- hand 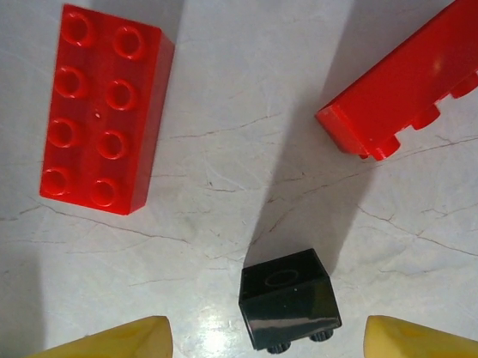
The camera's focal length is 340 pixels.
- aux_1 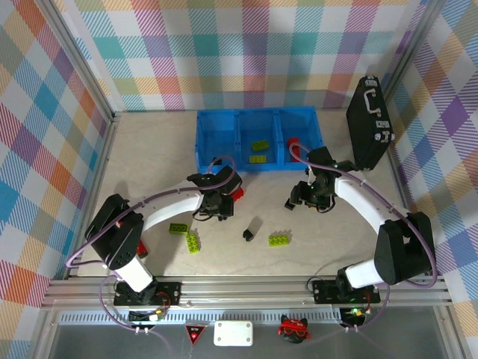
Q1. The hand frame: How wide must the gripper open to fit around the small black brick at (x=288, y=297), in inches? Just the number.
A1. 1.2

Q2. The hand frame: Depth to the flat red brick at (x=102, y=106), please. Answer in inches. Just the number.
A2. 4.2

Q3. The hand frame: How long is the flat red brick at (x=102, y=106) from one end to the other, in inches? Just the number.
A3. 2.4

